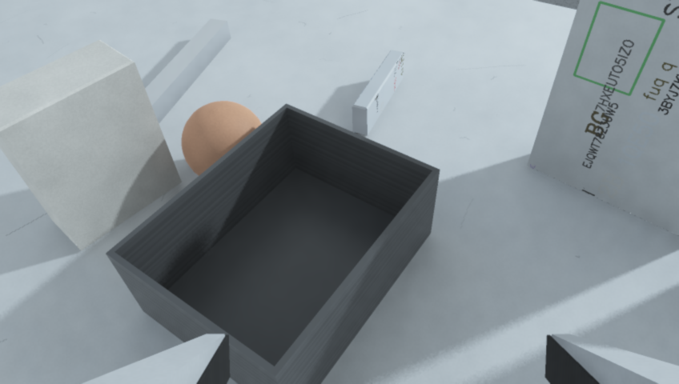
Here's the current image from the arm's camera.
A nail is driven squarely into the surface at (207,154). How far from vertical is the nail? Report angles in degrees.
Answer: 63°
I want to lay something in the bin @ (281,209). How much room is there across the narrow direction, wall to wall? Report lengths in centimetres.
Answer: 7cm
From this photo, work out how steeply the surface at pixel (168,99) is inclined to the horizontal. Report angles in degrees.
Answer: 90°
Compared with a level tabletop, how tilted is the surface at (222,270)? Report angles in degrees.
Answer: 0°
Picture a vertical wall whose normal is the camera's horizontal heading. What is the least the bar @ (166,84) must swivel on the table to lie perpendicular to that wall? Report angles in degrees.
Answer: 20°
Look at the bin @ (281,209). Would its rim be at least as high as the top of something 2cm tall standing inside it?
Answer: yep
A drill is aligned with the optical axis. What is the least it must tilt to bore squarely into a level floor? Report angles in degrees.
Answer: 42°
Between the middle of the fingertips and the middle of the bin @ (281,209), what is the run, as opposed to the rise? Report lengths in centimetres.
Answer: 8cm
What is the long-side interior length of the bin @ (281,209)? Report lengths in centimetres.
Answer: 9cm
